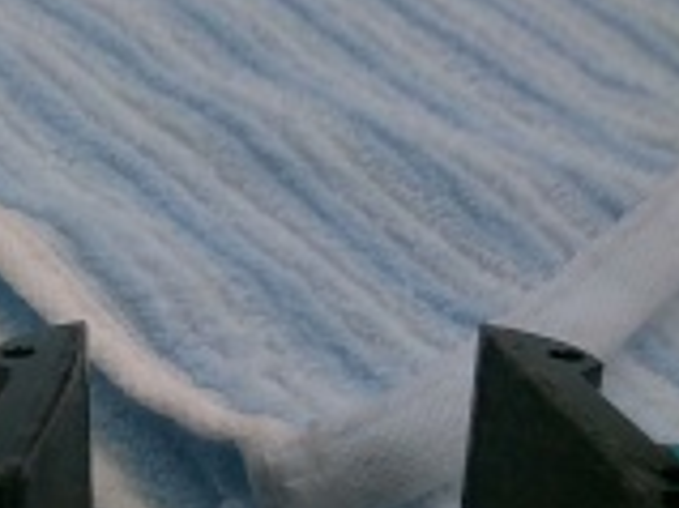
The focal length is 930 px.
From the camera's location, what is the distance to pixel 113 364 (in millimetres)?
119

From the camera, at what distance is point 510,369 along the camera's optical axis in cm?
9.4

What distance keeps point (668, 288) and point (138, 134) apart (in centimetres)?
9.1

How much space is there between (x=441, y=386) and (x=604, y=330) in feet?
0.139

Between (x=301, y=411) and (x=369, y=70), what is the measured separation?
0.080 metres

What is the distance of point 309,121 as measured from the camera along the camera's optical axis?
0.170 meters

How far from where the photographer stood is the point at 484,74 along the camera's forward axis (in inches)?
7.57

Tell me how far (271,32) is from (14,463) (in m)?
0.134

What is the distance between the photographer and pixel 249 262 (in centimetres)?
14.5

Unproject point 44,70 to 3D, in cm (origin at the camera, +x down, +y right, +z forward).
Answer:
(-3.3, -5.3, 16.4)

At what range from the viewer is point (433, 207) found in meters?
0.164

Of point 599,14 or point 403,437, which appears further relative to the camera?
point 599,14

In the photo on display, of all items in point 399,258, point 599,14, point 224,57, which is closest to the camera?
point 399,258

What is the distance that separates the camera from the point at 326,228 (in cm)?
15.4

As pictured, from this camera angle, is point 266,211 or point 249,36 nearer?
point 266,211

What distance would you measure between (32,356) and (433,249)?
0.085m

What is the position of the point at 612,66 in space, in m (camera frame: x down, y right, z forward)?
(-0.037, 0.054, 0.205)

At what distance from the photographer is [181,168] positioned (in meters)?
0.155

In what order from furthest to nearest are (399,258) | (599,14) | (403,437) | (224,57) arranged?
(599,14)
(224,57)
(399,258)
(403,437)

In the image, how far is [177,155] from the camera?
0.157 metres

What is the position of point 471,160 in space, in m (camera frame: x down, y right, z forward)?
(-0.016, 0.023, 0.174)

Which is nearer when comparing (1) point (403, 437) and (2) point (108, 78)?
(1) point (403, 437)

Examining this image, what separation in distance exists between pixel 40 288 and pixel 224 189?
0.121ft
